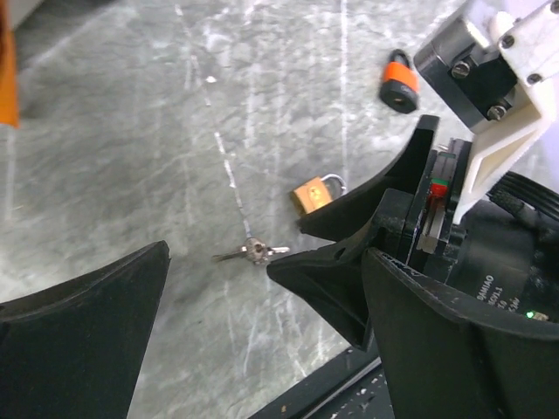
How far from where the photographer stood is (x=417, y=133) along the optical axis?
18.0cm

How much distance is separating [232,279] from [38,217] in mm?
132

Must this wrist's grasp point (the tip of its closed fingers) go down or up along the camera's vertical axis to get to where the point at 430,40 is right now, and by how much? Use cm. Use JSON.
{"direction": "up", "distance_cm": 7.8}

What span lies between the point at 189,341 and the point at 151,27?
0.23 meters

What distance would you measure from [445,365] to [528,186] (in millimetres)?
114

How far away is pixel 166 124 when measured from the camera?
0.25 meters

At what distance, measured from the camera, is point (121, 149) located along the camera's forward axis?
22.8 cm

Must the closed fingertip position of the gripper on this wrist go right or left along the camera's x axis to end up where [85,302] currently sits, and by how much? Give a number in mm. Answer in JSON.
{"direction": "left", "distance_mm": 43}

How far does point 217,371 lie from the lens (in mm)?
246

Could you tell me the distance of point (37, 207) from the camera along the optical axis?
20.0 cm

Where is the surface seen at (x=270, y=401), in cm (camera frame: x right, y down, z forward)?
(-0.6, 14.8, 26.4)

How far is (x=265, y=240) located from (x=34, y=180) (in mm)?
161

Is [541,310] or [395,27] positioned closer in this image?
[541,310]

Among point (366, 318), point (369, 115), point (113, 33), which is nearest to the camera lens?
point (366, 318)

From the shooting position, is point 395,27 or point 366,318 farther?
point 395,27

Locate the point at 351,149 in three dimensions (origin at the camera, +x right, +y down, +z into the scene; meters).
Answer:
(0.073, -0.062, 0.343)

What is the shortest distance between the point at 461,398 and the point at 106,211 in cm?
21.4

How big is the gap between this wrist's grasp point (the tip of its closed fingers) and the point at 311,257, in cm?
5.2

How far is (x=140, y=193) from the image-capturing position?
0.759ft

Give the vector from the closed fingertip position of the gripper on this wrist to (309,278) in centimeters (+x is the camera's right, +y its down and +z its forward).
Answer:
(2.4, 2.2, 5.4)

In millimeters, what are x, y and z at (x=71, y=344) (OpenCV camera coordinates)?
(-50, 32, 81)

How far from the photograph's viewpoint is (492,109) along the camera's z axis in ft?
0.39

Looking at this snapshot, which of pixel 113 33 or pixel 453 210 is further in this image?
pixel 113 33

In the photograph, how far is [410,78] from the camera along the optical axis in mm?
373

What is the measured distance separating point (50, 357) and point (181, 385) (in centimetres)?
18.0

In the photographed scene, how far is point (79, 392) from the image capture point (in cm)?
8.5

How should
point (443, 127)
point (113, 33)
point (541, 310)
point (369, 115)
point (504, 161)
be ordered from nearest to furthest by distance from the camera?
1. point (504, 161)
2. point (541, 310)
3. point (113, 33)
4. point (369, 115)
5. point (443, 127)
